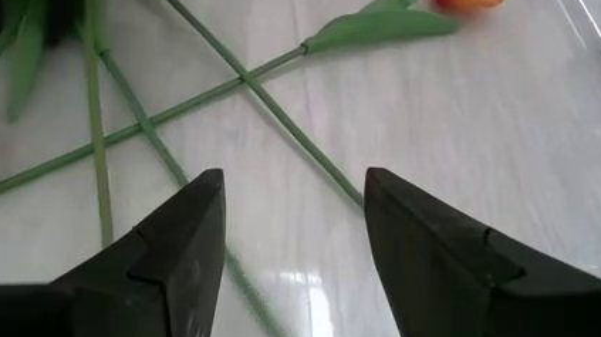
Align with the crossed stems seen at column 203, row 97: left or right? left
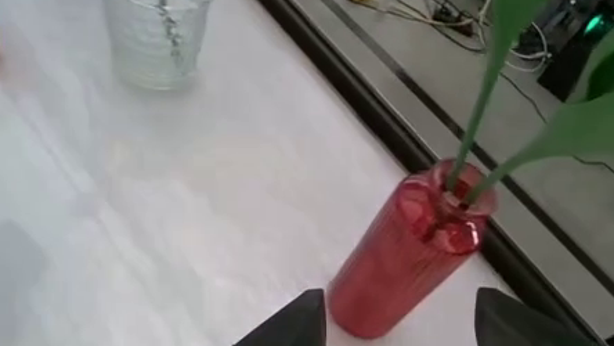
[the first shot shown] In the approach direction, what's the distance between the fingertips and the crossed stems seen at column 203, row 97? 13.1 centimeters
